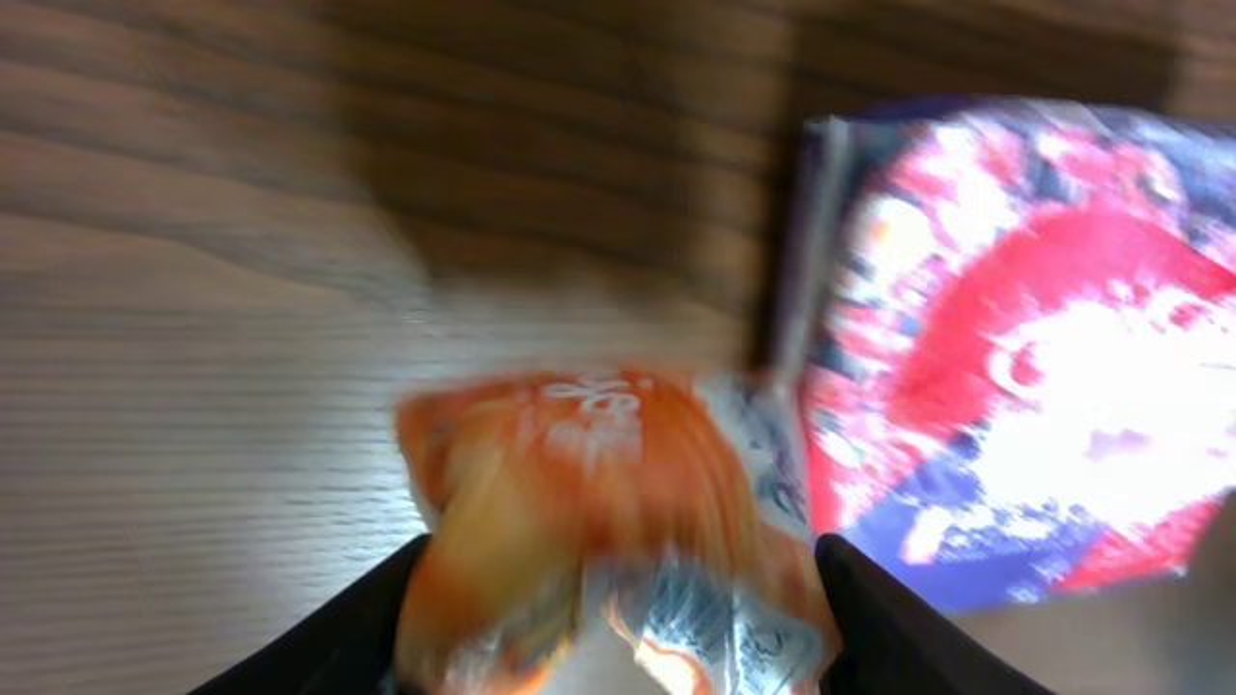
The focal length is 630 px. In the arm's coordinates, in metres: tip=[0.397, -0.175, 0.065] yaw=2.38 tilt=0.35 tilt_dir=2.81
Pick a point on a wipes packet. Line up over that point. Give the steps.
Wipes packet: pixel (642, 547)
Where the gripper would land: (617, 570)
Error right in the picture ~ 0.000 m
Error up in the picture ~ 0.010 m
Picture right, in the arm's axes = (cos(yaw), sin(yaw)) = (cos(2.38), sin(2.38)) = (-0.724, 0.690)
Picture up, in the arm's axes = (-sin(yaw), cos(yaw)) = (-0.690, -0.724)
Move = error right * picture right + error up * picture up = 0.000 * (-0.724, 0.690) + 0.010 * (-0.690, -0.724) = (-0.007, -0.007) m
New position = tip + move = (0.397, -0.175) + (-0.007, -0.007) = (0.390, -0.182) m
Distance to move = sqrt((-0.007)**2 + (-0.007)**2) = 0.010 m
Lined up already (within 0.02 m)? 0.010 < 0.02, so yes
